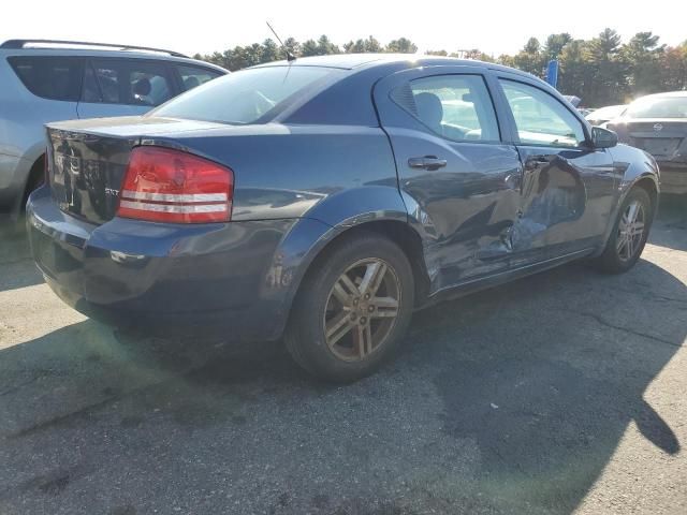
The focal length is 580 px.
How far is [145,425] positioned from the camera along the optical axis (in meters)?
2.47

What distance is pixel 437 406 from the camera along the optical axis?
2.70 meters

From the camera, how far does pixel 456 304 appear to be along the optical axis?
4.08 meters

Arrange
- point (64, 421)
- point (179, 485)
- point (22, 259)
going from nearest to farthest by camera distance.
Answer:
1. point (179, 485)
2. point (64, 421)
3. point (22, 259)

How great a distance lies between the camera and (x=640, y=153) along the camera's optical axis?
4.79 meters

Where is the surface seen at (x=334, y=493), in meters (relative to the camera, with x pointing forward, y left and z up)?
(2.10, 0.03, -0.85)

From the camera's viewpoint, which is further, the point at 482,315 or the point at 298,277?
the point at 482,315

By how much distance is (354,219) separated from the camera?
2619mm

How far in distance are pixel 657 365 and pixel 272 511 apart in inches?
92.2

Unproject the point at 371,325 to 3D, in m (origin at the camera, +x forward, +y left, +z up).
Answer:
(2.99, -0.15, -0.35)

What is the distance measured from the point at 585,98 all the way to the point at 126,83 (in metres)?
65.6

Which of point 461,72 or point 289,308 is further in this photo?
point 461,72

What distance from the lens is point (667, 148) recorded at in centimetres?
703

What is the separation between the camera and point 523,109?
373cm

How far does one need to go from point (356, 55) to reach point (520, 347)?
1.95 metres

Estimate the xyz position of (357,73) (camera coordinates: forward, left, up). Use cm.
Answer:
(291, -7, 93)

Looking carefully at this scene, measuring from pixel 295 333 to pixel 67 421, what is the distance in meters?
1.05

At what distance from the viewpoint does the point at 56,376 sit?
9.44 feet

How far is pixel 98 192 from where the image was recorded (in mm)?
2447

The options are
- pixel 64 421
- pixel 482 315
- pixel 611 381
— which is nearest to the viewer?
pixel 64 421

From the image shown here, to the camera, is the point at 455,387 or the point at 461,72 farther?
the point at 461,72

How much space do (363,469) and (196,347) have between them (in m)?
1.39

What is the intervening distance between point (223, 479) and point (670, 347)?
108 inches
